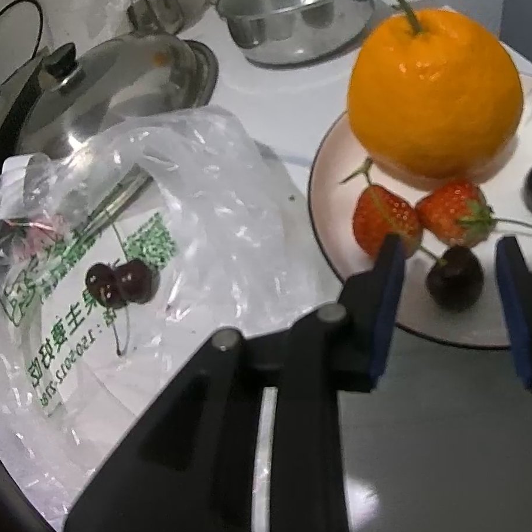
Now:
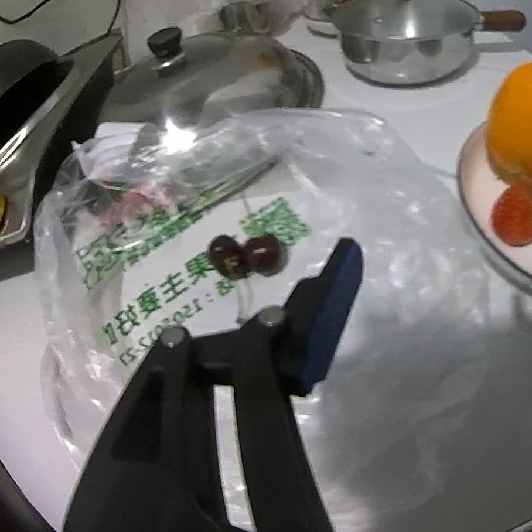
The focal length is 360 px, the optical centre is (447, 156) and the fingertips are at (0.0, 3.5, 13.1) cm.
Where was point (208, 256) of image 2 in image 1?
[88, 287]
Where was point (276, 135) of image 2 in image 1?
[127, 149]
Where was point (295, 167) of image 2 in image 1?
[158, 180]
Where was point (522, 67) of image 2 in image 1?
[383, 26]
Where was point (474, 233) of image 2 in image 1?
[313, 257]
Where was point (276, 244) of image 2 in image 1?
[145, 268]
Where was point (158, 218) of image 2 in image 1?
[58, 248]
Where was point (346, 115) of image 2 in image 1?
[194, 117]
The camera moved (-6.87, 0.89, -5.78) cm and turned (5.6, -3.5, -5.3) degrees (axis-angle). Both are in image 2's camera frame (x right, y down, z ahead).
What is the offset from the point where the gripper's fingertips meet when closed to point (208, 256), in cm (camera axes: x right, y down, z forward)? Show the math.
In image 1: (88, 287)
Lens distortion: too large to triangulate
Estimated depth ≈ 18.8 cm
Right of the camera ≈ -15.4 cm
Down from the camera ≈ 6.4 cm
From the fingertips = (right, down, depth) - fingertips = (-15.4, 6.4, 18.8) - (0.0, 3.5, 13.1) = (-15.4, 2.9, 5.7) cm
If I closed now, would that point be between the fingertips? no
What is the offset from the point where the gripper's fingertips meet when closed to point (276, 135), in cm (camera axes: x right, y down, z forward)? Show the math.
In image 1: (127, 149)
Lens distortion: too large to triangulate
Estimated depth ≈ 22.4 cm
Right of the camera ≈ -11.5 cm
Down from the camera ≈ -1.4 cm
From the fingertips = (right, down, depth) - fingertips = (-11.5, -1.4, 22.4) - (0.0, 3.5, 13.1) = (-11.5, -4.9, 9.3) cm
If I closed now, would that point be between the fingertips? no
